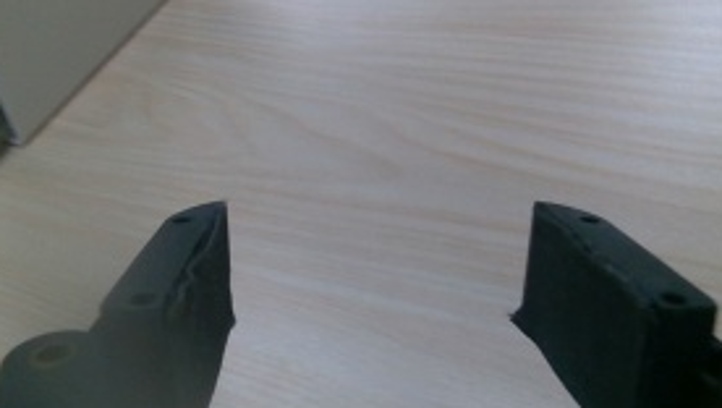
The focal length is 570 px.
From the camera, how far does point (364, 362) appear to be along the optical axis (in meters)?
0.162

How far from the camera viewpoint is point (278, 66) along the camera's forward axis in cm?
24.3

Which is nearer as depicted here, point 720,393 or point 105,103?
point 720,393

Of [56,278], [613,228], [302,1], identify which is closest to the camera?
[613,228]

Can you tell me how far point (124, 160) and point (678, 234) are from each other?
19.5 cm

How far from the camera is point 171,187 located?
0.686 ft

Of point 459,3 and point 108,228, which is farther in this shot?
point 459,3

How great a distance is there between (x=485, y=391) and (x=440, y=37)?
0.147 m

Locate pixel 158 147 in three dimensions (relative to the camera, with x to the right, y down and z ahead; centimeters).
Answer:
(-8.1, -2.2, 22.2)

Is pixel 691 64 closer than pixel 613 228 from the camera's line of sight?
No

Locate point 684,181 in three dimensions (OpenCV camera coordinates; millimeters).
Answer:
(101, -7, 184)

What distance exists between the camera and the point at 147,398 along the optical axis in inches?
2.74

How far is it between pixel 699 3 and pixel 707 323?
20.8 centimetres

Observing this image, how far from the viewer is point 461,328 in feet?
0.540

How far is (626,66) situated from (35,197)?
0.230 metres

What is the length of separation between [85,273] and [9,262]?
0.032 metres

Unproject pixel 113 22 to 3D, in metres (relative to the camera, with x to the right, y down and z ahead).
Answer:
(-0.115, -0.085, 0.258)

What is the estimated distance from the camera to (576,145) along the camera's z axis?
19.7cm

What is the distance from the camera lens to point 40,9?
22.3 centimetres

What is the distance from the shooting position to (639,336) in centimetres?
7.2

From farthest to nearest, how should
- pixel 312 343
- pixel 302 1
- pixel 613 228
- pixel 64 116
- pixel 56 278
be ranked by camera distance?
pixel 302 1 → pixel 64 116 → pixel 56 278 → pixel 312 343 → pixel 613 228

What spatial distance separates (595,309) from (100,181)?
0.190 m

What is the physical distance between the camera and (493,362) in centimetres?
15.8
